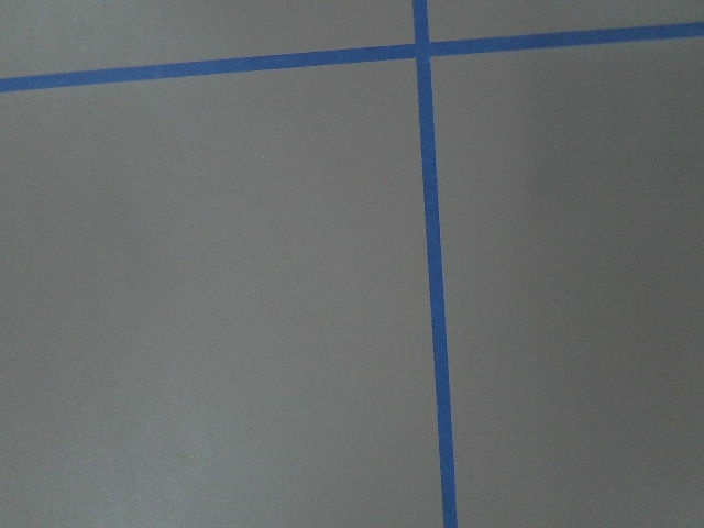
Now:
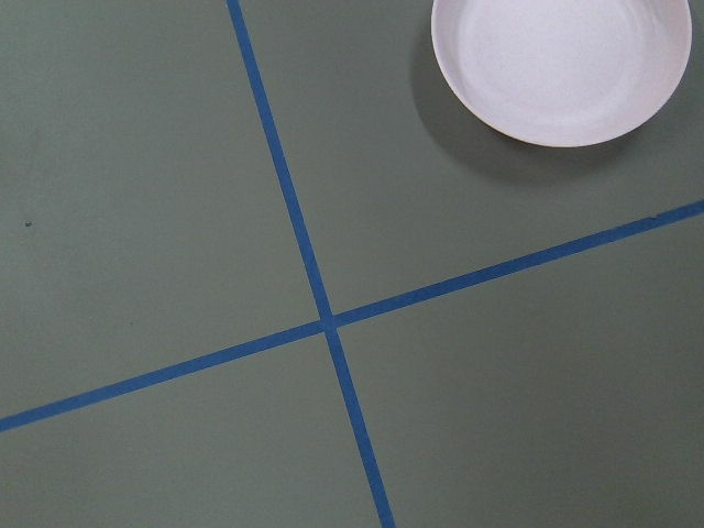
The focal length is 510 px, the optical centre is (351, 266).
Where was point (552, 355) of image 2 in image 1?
[652, 139]
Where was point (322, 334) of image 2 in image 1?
[413, 60]
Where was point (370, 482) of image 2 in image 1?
[426, 224]
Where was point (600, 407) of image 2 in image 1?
[684, 203]
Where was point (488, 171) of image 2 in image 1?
out of view
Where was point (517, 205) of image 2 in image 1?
out of view
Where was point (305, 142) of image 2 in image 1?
out of view
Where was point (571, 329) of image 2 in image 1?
[681, 116]
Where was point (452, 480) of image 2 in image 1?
[511, 241]
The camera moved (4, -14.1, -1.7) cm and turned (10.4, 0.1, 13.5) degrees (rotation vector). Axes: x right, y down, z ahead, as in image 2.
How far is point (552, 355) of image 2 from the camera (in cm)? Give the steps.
Same point in image 1: (652, 139)
Lens distortion: small
With the camera's turn undone = (652, 139) rotated by (-10.4, -0.1, -13.5) degrees = (613, 170)
Parallax in y = 170 - 355 = -185 px
Pixels from centre = 170 - 266 = -96 px
Depth = (focal length × move down - pixels from centre × move ahead) / parallax = (510 × (-14.1) - (-96) × (-1.7)) / (-185) = (-7191 - 163.2) / (-185) = -7354.2 / (-185) = 39.8 cm
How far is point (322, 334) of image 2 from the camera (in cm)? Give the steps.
Same point in image 1: (413, 60)
Lens distortion: small
With the camera's turn undone = (413, 60) rotated by (-10.4, -0.1, -13.5) degrees = (372, 153)
Parallax in y = 153 - 334 = -181 px
Pixels from centre = 153 - 266 = -113 px
Depth = (focal length × move down - pixels from centre × move ahead) / parallax = (510 × (-14.1) - (-113) × (-1.7)) / (-181) = (-7191 - 192.1) / (-181) = -7383.1 / (-181) = 40.8 cm
